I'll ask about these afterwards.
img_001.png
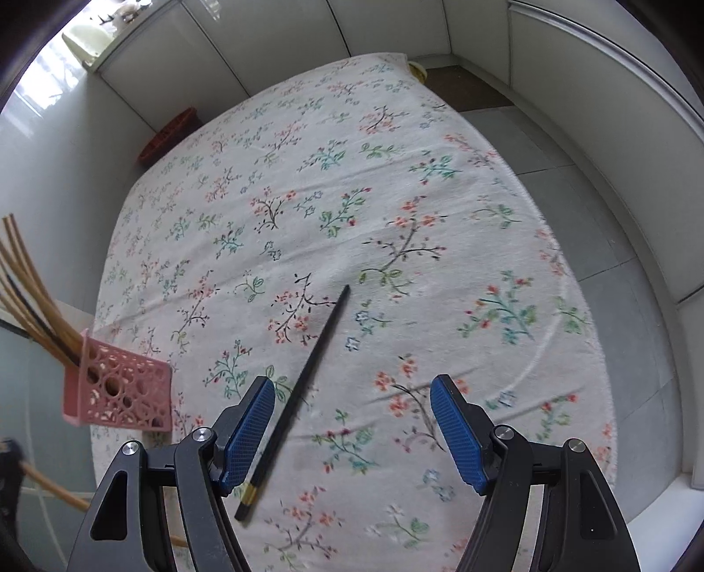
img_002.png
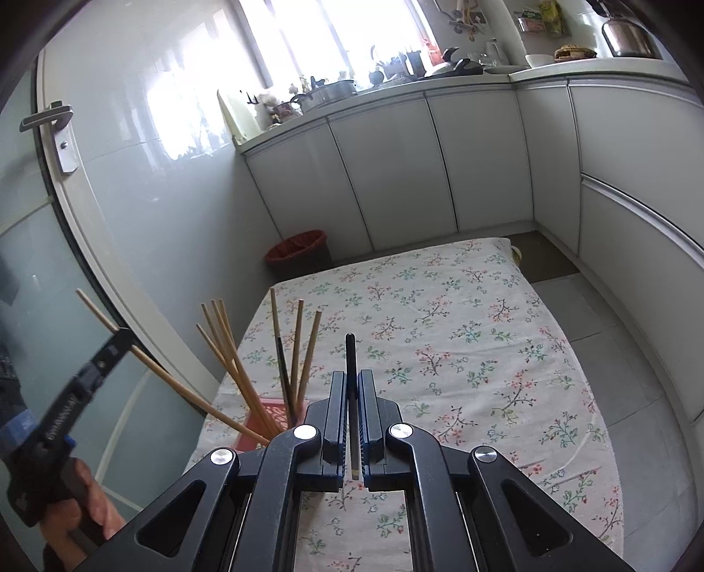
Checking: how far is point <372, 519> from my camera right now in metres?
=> Roughly 0.23 m.
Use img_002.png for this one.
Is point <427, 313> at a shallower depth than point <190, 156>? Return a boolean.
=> True
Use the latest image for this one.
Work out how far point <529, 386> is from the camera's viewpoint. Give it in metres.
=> Roughly 0.28 m.
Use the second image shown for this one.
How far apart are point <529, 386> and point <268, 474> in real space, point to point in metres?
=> Roughly 0.34 m.
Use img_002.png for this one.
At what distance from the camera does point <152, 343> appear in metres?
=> Roughly 0.39 m.
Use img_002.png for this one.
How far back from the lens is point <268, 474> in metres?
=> Roughly 0.06 m.
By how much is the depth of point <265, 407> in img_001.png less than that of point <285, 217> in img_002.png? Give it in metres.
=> 1.05 m.
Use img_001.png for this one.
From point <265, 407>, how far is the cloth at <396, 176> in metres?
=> Roughly 0.19 m.
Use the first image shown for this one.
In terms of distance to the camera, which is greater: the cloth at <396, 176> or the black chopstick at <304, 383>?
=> The cloth.
